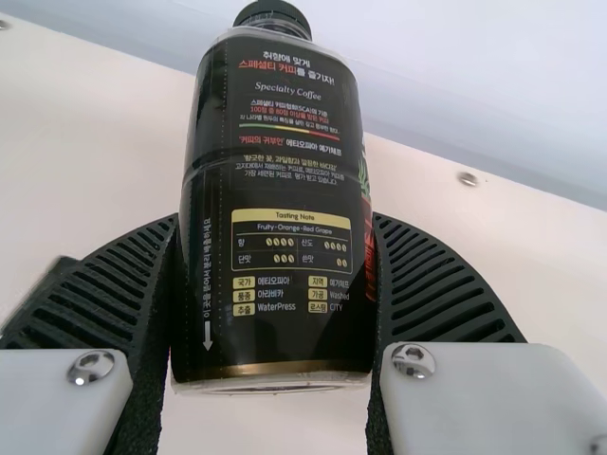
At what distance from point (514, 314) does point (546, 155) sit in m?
0.192

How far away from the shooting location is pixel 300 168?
0.099 meters

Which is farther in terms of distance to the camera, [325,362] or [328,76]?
[328,76]

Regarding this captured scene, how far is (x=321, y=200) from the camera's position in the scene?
9.7cm

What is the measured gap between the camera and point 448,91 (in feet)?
1.102

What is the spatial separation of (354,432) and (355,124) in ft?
0.528

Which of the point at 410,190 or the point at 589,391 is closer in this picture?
the point at 589,391

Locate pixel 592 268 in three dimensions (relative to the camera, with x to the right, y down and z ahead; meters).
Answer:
(0.220, 0.032, 0.281)

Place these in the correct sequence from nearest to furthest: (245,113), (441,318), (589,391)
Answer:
(589,391) → (441,318) → (245,113)

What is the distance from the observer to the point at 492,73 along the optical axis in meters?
0.314

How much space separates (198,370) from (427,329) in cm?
5.2

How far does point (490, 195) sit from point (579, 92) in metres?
0.113

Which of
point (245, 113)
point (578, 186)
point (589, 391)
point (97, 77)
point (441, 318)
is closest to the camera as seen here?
point (589, 391)

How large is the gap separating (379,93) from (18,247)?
1.021ft

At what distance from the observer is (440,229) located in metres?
0.280

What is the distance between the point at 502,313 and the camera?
0.078 meters

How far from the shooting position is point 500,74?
0.313 m

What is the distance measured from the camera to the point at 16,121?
0.277 metres

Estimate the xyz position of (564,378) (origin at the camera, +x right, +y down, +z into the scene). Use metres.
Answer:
(0.042, 0.024, 0.059)

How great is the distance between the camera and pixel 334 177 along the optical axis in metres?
0.102

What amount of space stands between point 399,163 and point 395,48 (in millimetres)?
101

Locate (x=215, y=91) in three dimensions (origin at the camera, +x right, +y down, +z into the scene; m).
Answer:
(-0.025, -0.039, 0.106)

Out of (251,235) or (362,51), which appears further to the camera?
(362,51)
